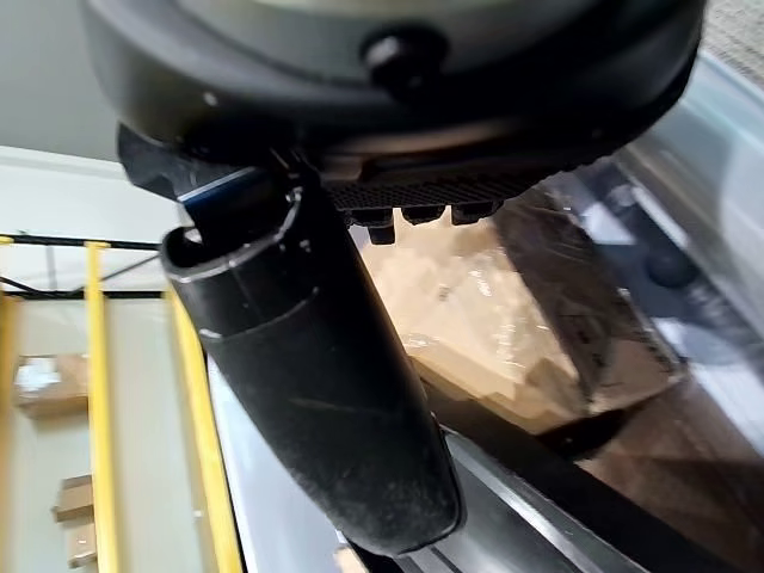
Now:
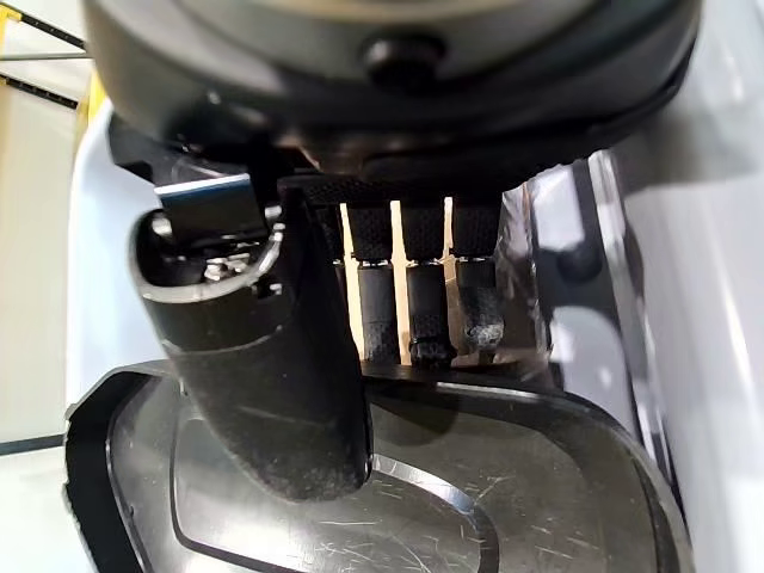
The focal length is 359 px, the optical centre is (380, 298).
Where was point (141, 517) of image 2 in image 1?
out of view
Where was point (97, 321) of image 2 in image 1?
[242, 472]
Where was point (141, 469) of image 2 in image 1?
out of view
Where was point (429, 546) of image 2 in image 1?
out of view
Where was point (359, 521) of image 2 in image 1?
out of view
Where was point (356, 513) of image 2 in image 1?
out of view
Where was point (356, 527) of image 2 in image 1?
out of view
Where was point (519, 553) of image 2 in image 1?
out of view
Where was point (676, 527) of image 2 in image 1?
out of view
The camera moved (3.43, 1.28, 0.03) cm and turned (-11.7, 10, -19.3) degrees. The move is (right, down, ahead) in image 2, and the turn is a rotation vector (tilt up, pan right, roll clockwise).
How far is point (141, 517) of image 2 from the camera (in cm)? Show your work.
In image 1: out of view, so can't triangulate
Depth by eye ≈ 21.3 cm
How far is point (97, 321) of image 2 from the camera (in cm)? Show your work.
In image 1: (242, 472)
Lens distortion: small
Without the rotation = (242, 472) rotated by (11.7, -10, 19.3) degrees = (136, 336)
Shift in x = 136 - 97 = 39 px
Pixels from centre = 136 - 380 = -244 px
Depth = (focal length · move right - pixels from centre · move ahead) / shift = (359 · 3.43 - (-244) · 0.03) / 39 = (1231.37 - (-7.32)) / 39 = 1238.69 / 39 = 31.8 cm
